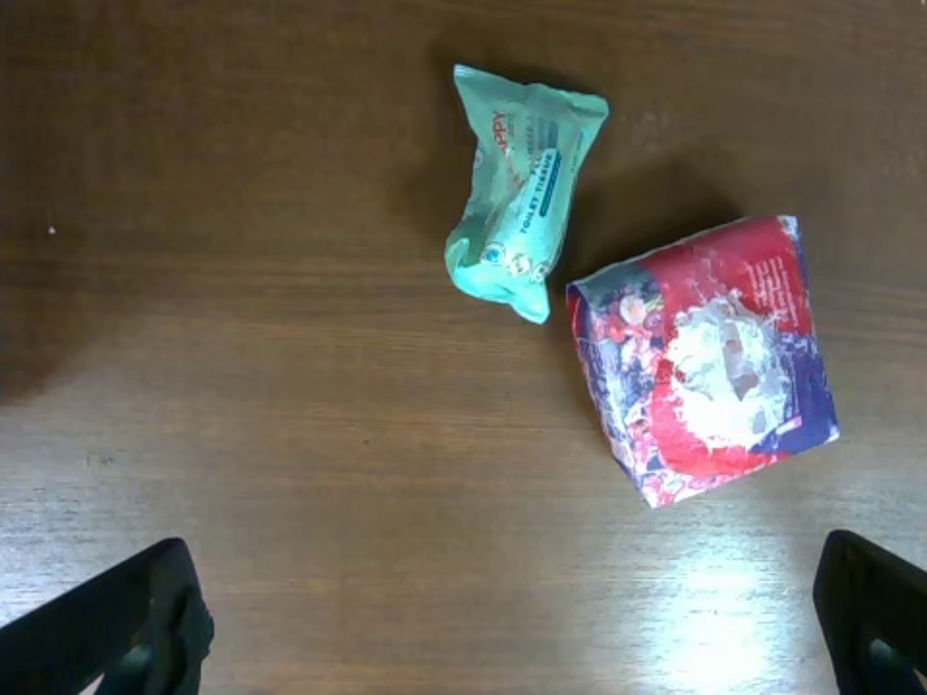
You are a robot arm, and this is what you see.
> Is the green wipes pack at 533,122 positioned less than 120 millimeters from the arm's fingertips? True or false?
False.
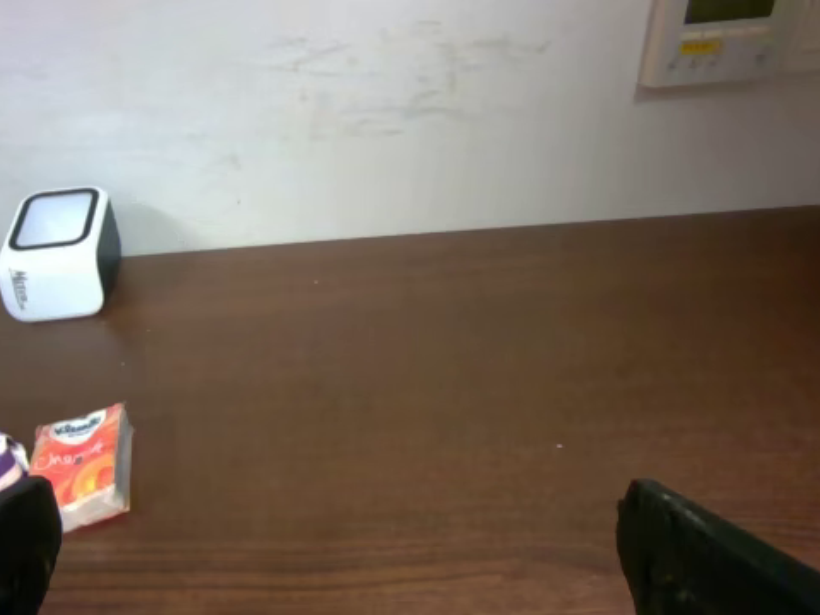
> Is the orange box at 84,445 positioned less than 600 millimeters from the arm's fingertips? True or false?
True.
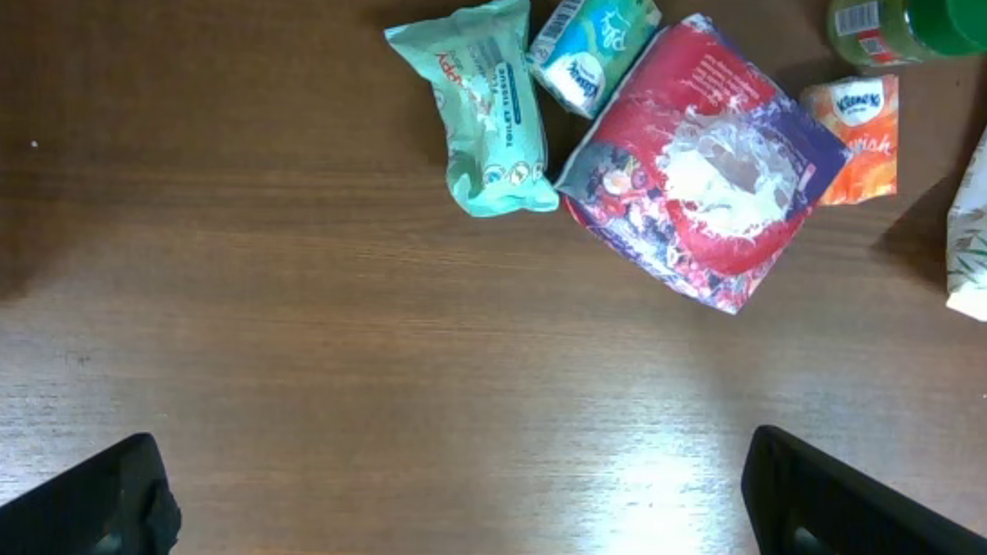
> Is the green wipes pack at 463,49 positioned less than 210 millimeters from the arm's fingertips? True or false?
False.
